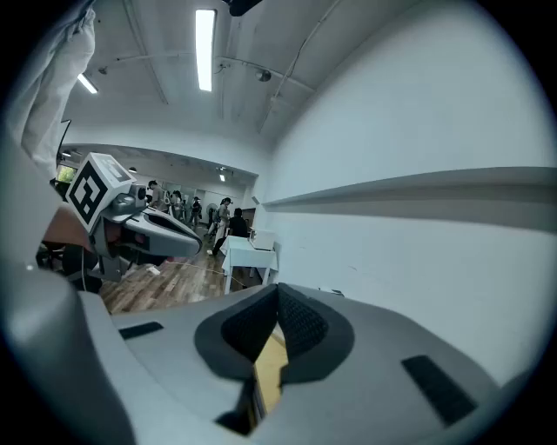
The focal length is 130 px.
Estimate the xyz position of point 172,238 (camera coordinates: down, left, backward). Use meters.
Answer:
(0.023, 0.134, -0.140)

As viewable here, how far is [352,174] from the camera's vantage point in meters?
0.680

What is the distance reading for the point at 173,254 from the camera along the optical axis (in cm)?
14.3

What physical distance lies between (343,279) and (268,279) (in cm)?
140.6

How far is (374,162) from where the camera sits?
21.47 inches

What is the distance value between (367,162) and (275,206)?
186.0cm

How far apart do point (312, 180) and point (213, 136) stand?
2609 millimetres

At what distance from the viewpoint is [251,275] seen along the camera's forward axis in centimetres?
237.8

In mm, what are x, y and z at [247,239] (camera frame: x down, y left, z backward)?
(325, 517, -2168)

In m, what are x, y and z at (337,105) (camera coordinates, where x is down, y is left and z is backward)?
(-0.987, -0.506, -0.858)

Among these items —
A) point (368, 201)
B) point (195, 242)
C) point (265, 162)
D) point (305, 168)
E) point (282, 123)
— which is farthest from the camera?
point (265, 162)

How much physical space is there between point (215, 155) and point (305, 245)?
2576 millimetres

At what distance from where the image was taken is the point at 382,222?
61.5cm

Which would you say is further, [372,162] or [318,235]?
[318,235]

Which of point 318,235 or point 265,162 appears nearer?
point 318,235

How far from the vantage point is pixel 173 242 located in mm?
140

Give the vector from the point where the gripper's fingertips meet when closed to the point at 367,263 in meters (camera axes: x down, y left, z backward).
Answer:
(0.197, -0.519, -0.542)

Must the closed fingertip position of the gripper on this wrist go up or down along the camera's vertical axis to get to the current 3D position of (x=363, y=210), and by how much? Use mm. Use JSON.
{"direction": "up", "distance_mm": 113}

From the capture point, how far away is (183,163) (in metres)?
4.164

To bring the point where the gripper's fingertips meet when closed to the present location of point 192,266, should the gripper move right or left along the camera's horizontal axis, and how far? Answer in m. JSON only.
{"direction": "left", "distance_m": 1.597}

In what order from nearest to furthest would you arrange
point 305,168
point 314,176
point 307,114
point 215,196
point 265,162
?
point 314,176
point 305,168
point 307,114
point 265,162
point 215,196

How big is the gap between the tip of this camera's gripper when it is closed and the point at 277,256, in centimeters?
178.8

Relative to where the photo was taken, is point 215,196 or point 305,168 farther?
point 215,196

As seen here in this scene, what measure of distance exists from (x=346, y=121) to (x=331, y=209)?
0.686 meters

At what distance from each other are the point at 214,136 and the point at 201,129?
0.351 m

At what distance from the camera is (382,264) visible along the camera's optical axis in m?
0.564

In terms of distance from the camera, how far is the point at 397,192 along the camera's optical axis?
21.48 inches
